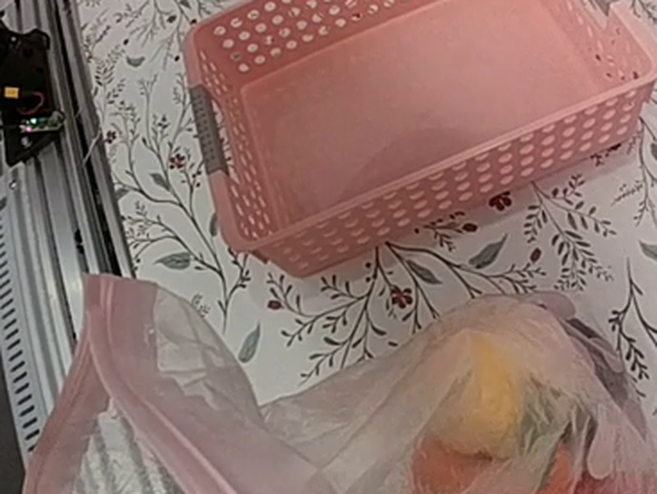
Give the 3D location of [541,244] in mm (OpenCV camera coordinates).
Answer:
(142, -2, 390)

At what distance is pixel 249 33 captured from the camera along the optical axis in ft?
1.534

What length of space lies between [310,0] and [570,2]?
20.2 cm

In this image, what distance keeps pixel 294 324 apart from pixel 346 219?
0.098 metres

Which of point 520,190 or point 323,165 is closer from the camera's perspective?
point 520,190

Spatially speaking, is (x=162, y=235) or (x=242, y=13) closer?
(x=242, y=13)

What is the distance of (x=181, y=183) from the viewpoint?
502mm

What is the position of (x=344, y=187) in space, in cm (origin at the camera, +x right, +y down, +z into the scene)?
(1.2, -4.4, 44.8)

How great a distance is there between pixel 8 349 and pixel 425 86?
1.400 feet

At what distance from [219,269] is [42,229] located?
20.7 centimetres

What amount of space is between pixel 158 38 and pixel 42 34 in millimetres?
189

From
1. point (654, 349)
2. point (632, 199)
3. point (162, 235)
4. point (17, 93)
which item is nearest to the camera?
point (654, 349)

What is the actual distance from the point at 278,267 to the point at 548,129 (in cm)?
21.3

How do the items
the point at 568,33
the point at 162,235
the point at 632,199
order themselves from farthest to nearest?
the point at 162,235 > the point at 568,33 > the point at 632,199

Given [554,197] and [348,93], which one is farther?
[348,93]

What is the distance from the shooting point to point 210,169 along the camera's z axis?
38.9 centimetres

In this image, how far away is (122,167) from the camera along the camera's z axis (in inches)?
20.90

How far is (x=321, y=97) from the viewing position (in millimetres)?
486

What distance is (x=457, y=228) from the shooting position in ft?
1.352

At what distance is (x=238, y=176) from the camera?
41.6 centimetres

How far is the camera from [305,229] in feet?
1.182

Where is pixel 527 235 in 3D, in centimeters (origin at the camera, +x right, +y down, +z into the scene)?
(13.3, -0.8, 39.5)

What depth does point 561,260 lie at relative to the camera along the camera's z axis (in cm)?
38.1
